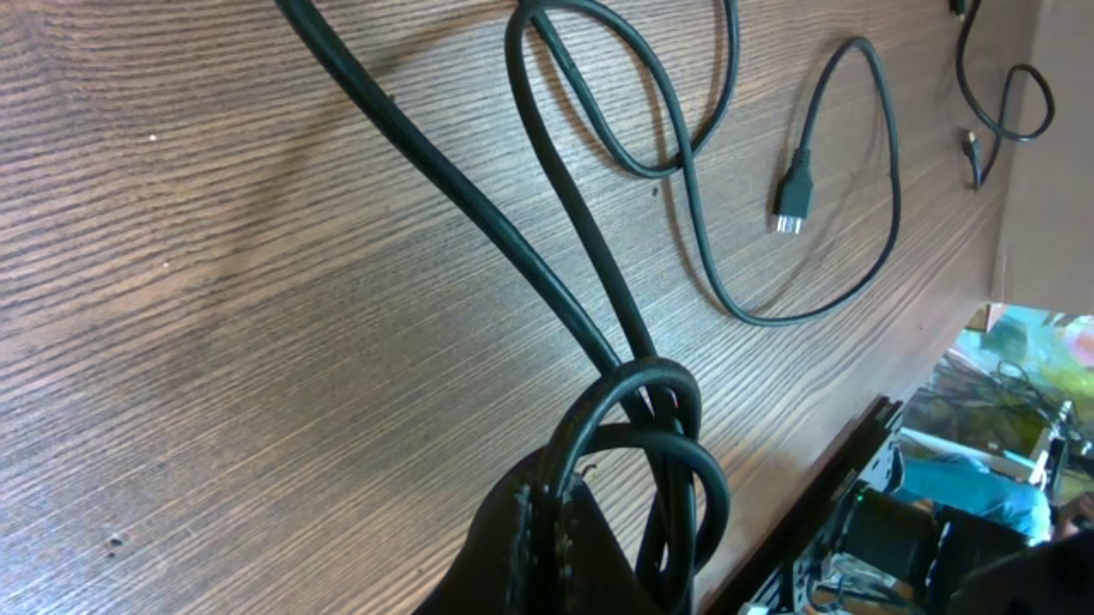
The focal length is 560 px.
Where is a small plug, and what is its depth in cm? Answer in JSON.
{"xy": [795, 187], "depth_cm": 34.1}
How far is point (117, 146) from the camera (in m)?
0.137
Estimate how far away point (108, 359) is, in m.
0.145
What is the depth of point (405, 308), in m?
0.198
